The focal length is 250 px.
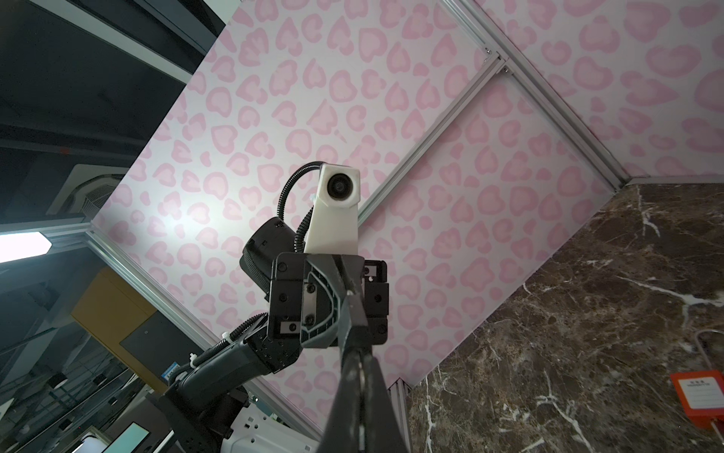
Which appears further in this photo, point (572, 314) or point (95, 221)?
point (95, 221)

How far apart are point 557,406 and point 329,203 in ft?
1.47

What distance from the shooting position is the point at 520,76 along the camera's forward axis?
575 mm

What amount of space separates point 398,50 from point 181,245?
2.469 ft

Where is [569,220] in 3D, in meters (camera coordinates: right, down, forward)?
(0.532, -0.018, 0.645)

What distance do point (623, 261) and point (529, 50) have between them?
0.43m

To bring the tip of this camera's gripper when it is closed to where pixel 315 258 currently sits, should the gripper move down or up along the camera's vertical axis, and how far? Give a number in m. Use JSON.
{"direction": "up", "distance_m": 0.028}

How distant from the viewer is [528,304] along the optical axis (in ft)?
1.80

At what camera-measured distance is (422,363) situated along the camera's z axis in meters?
0.72

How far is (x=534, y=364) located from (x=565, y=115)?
514mm

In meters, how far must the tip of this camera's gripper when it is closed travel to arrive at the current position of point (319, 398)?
0.79

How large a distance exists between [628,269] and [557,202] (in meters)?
0.25

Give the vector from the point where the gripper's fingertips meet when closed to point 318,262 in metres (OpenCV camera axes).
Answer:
(-0.030, -0.027, 0.092)

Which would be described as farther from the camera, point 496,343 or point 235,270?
point 235,270

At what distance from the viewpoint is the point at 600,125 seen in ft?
1.81

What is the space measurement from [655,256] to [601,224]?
0.14 meters

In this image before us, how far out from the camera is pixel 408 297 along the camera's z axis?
706mm

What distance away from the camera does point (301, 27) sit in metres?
0.62

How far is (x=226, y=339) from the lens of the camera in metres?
0.36

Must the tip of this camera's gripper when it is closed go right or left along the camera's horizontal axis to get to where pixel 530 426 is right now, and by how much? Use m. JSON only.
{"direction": "right", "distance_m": 0.261}

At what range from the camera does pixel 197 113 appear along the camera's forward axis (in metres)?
0.67

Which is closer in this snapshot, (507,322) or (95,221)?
(507,322)

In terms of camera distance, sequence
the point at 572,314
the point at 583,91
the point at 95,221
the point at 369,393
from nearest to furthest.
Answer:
the point at 369,393, the point at 572,314, the point at 583,91, the point at 95,221

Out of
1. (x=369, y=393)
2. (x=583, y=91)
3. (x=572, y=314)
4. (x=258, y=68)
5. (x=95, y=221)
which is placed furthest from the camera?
(x=95, y=221)

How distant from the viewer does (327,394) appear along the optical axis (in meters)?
0.75

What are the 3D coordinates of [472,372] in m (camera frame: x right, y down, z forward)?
(0.241, 0.291, 0.545)

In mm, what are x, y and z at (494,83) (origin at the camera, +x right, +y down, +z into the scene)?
(321, -324, 608)
